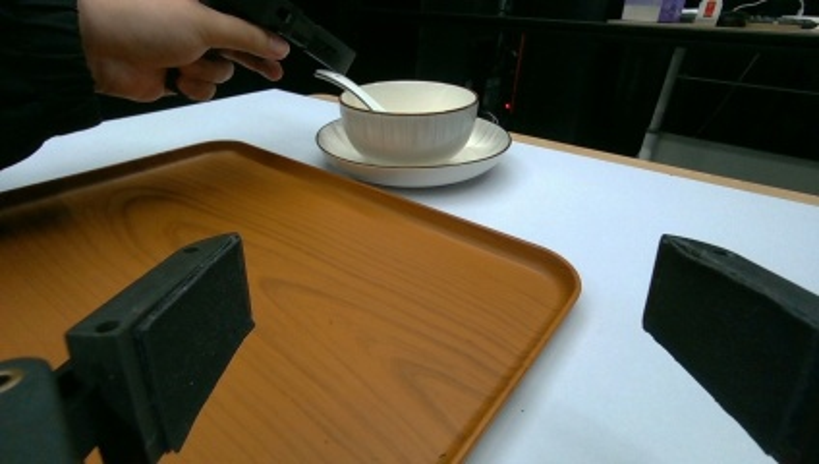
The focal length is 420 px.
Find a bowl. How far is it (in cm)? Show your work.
Location: (414, 136)
Opposite edges: (342, 123), (474, 123)
Size in pixels = 474 - 342 = 132 px
True size ≈ 10.6 cm
Distance from the camera = focal length × true size / size in pixels = 420 × 10.6 / 132 = 33.7 cm
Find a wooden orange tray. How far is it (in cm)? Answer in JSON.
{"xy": [414, 304], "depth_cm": 22.5}
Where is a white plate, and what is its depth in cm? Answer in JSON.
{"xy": [456, 167], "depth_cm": 32.8}
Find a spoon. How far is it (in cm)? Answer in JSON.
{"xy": [362, 95], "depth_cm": 37.5}
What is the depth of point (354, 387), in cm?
17.8
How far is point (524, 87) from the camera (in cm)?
162.9
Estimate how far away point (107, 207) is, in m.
0.318
